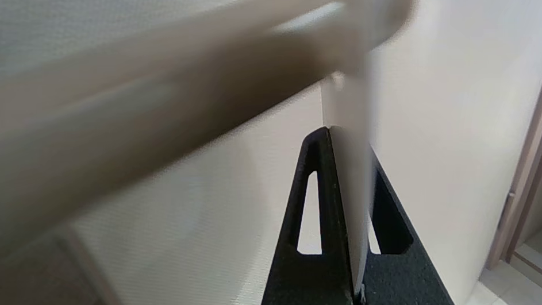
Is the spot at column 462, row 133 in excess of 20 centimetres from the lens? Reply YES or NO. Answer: YES
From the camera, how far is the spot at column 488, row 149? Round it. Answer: Looking through the camera, the spot at column 488, row 149 is about 58 centimetres away.
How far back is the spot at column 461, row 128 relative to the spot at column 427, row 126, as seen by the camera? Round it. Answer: In this image, the spot at column 461, row 128 is behind the spot at column 427, row 126 by roughly 8 centimetres.
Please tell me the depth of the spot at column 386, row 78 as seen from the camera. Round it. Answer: The depth of the spot at column 386, row 78 is 28 centimetres.
